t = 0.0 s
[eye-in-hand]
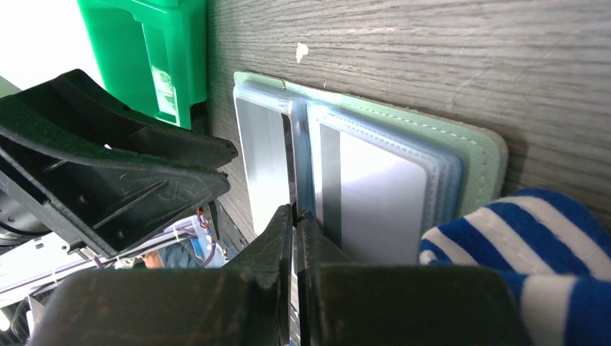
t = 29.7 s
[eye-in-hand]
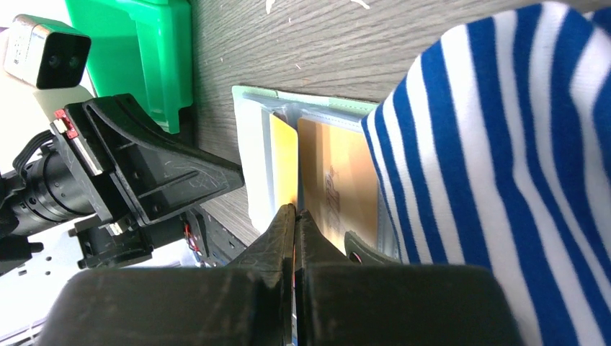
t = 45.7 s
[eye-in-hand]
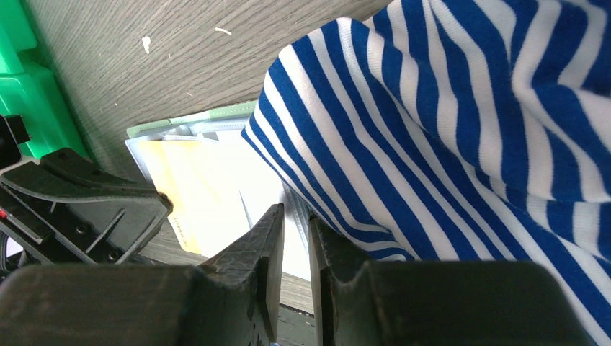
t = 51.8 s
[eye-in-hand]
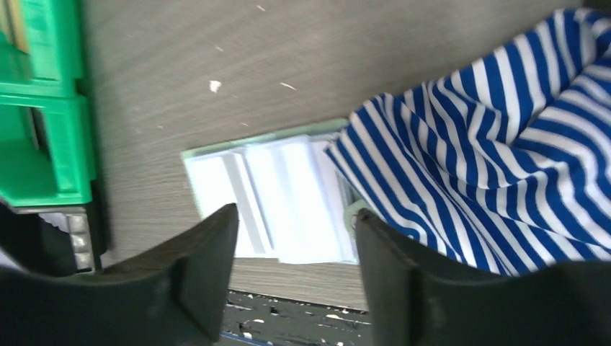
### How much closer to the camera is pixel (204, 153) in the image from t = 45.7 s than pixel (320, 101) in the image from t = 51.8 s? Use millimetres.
32

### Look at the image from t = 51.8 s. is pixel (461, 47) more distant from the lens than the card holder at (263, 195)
No

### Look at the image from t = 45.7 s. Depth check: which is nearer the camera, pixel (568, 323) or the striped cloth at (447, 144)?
pixel (568, 323)

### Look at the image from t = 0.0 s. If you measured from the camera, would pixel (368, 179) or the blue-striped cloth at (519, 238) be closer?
blue-striped cloth at (519, 238)

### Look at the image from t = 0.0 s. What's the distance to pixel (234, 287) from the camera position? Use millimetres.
33

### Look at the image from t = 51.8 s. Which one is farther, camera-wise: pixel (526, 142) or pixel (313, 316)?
pixel (313, 316)

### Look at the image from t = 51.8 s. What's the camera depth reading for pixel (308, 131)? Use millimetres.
208

